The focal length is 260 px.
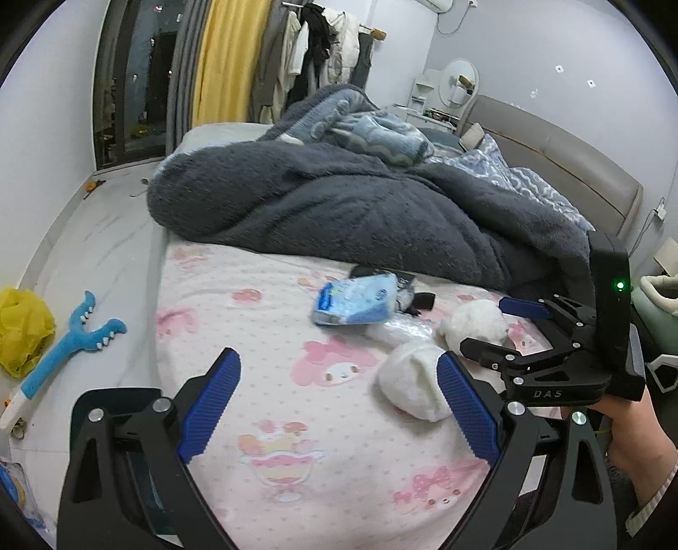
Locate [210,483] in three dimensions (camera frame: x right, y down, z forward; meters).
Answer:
(-0.089, 0.142, 0.125)

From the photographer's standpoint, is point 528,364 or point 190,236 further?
point 190,236

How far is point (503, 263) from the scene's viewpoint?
35.3 cm

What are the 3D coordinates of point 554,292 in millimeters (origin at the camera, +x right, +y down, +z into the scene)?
(347, 18, 308)

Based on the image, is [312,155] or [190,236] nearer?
[190,236]

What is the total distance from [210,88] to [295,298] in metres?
1.871

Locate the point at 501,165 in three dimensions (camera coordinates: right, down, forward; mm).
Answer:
(1023, -721, 1281)

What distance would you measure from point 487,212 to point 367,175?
20.7 centimetres

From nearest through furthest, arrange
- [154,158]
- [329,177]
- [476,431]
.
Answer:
[476,431] < [329,177] < [154,158]

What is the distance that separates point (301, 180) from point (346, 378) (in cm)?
25.4

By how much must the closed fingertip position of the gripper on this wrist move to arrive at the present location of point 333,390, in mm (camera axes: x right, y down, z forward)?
(-3, 50, 59)

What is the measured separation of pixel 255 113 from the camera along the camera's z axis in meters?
1.556

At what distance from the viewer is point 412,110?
2.010 m

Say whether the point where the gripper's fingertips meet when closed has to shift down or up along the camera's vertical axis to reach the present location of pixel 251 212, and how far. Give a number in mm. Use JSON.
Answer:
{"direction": "up", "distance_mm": 115}

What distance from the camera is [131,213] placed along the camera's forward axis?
1.067 meters

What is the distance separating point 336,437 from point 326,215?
0.785 ft

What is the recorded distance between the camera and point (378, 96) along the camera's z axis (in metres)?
2.001

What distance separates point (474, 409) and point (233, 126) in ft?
3.948

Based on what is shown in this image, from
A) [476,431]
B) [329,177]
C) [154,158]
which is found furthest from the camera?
[154,158]

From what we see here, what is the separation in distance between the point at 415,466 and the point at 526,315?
18.3 cm

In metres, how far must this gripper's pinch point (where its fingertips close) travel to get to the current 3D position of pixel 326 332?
0.103

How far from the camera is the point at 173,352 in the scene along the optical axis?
0.198 m

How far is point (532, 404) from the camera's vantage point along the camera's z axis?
11.8cm

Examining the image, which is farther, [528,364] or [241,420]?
[241,420]

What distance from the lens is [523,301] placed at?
221 millimetres

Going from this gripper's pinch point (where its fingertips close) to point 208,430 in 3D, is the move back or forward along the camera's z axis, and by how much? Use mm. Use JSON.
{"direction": "back", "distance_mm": 57}

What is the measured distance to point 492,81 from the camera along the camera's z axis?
1423mm
